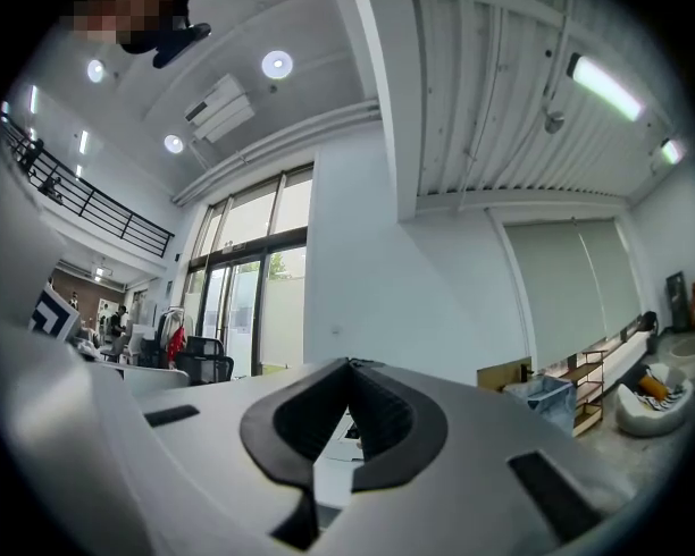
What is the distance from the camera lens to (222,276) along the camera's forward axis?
9.601ft

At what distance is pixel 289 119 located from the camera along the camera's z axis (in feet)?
9.326

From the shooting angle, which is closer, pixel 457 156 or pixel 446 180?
pixel 457 156

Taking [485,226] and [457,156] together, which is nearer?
[457,156]

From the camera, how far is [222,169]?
3.322m

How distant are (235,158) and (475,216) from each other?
483.0 centimetres

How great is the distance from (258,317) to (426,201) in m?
2.760

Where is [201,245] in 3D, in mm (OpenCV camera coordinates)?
(-3819, -828, 3655)

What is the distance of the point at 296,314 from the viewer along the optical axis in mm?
2255

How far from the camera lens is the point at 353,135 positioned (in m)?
2.813

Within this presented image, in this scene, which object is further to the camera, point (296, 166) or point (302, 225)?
point (296, 166)

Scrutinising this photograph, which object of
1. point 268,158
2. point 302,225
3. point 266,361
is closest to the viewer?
point 266,361

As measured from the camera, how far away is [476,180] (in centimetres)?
154.6

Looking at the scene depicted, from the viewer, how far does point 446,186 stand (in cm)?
168.0

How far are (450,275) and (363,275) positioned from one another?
35.63 inches

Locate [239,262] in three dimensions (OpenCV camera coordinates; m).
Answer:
(-2.032, -0.280, 2.899)

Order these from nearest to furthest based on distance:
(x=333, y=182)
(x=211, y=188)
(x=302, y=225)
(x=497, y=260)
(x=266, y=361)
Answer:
(x=497, y=260)
(x=266, y=361)
(x=333, y=182)
(x=302, y=225)
(x=211, y=188)

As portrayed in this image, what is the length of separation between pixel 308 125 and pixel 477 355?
455.8cm

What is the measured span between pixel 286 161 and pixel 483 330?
14.672 feet

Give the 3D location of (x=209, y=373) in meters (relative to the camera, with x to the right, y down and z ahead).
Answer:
(-1.145, 0.806, 1.097)

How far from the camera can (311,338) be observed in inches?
70.48

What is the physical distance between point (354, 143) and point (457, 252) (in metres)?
2.678

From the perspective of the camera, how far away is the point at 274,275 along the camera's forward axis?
258.5 cm
